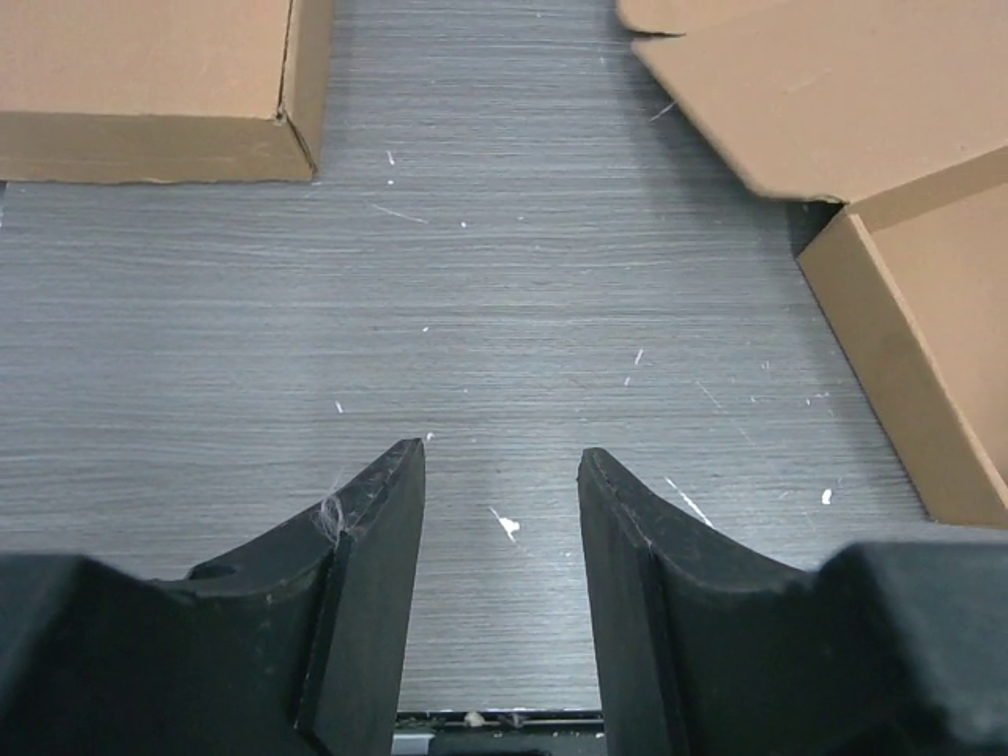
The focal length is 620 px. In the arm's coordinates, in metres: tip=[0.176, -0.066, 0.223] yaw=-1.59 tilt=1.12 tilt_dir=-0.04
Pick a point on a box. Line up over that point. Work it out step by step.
Box: pixel (123, 90)
Spot straight below the gripper: (483, 496)
Gap right in the image ≈ -0.201 m
Gap up in the image ≈ 0.213 m
Image right, in the arm's axes = (cos(yaw), sin(yaw)) = (cos(-1.59), sin(-1.59)) = (-0.019, -1.000)
Image up, in the arm's axes = (-sin(yaw), cos(yaw)) = (1.000, -0.019)
Move = gap right * image right + gap up * image up = -0.201 * (-0.019, -1.000) + 0.213 * (1.000, -0.019) = (0.217, 0.197) m
Target = tip + move = (0.176, -0.066) + (0.217, 0.197) = (0.393, 0.131) m
Length of the move = sqrt(0.217^2 + 0.197^2) = 0.293 m
Lined up before moving (within 0.02 m)? 0.293 >= 0.02, so no
